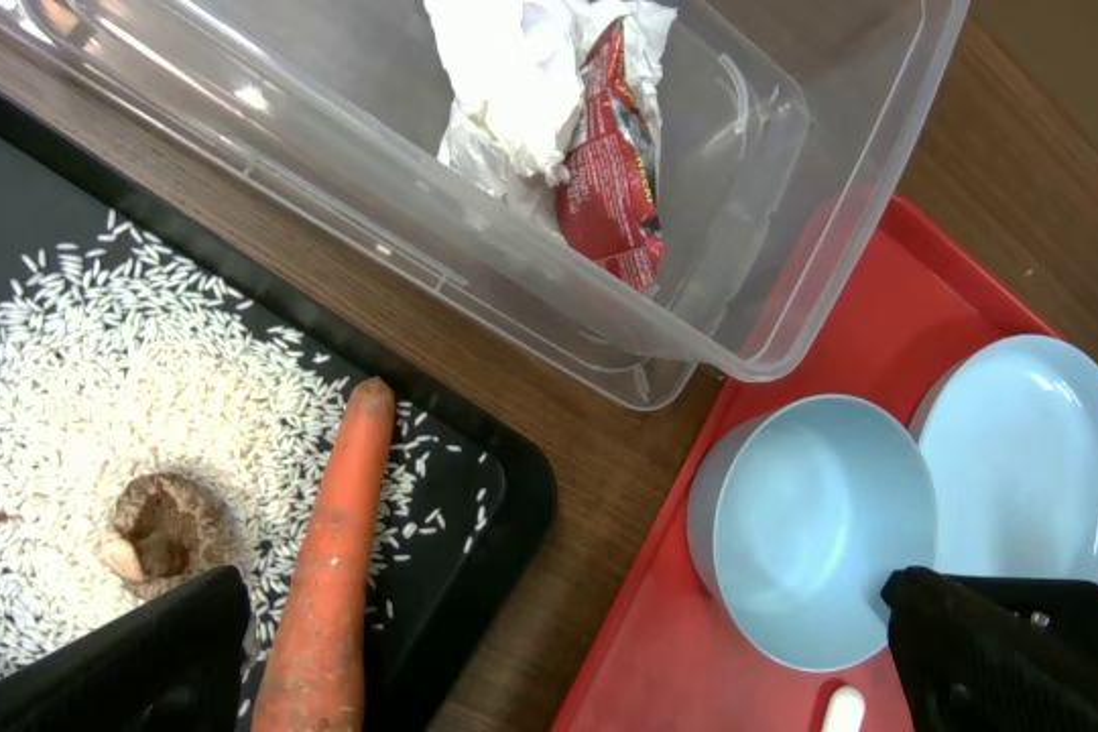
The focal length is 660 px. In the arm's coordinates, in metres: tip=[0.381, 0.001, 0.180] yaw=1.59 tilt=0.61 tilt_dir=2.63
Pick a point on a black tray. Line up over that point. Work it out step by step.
Black tray: pixel (21, 186)
Spot straight below the gripper: (419, 474)
Gap right in the image: about -0.141 m
Gap up in the image: about 0.104 m
Image right, in the arm's axes = (cos(yaw), sin(yaw)) = (cos(1.59), sin(1.59)) = (-0.019, 1.000)
Image up, in the arm's axes = (-sin(yaw), cos(yaw)) = (-1.000, -0.019)
Move = gap right * image right + gap up * image up = -0.141 * (-0.019, 1.000) + 0.104 * (-1.000, -0.019) = (-0.101, -0.143) m
Goal = tip + move = (0.381, 0.001) + (-0.101, -0.143) = (0.280, -0.142) m
Distance to move = sqrt((-0.101)^2 + (-0.143)^2) = 0.175 m
Lined up to begin with (within 0.02 m)? 0.175 >= 0.02, so no
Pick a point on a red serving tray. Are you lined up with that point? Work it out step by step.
Red serving tray: pixel (672, 678)
Spot straight below the gripper: (419, 474)
Gap right in the image: about 0.118 m
Gap up in the image: about -0.098 m
Image right, in the arm's axes = (cos(yaw), sin(yaw)) = (cos(1.59), sin(1.59)) = (-0.019, 1.000)
Image up, in the arm's axes = (-sin(yaw), cos(yaw)) = (-1.000, -0.019)
Move = gap right * image right + gap up * image up = 0.118 * (-0.019, 1.000) + (-0.098) * (-1.000, -0.019) = (0.096, 0.120) m
Goal = tip + move = (0.381, 0.001) + (0.096, 0.120) = (0.477, 0.121) m
Distance to move = sqrt(0.096^2 + 0.120^2) = 0.154 m
Lined up (within 0.02 m)? 0.154 >= 0.02, so no
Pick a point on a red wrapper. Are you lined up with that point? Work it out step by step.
Red wrapper: pixel (608, 222)
Spot straight below the gripper: (419, 474)
Gap right in the image: about 0.062 m
Gap up in the image: about 0.099 m
Image right, in the arm's axes = (cos(yaw), sin(yaw)) = (cos(1.59), sin(1.59)) = (-0.019, 1.000)
Image up, in the arm's axes = (-sin(yaw), cos(yaw)) = (-1.000, -0.019)
Move = gap right * image right + gap up * image up = 0.062 * (-0.019, 1.000) + 0.099 * (-1.000, -0.019) = (-0.100, 0.060) m
Goal = tip + move = (0.381, 0.001) + (-0.100, 0.060) = (0.281, 0.061) m
Distance to move = sqrt((-0.100)^2 + 0.060^2) = 0.117 m
Lined up (within 0.02 m)? 0.117 >= 0.02, so no
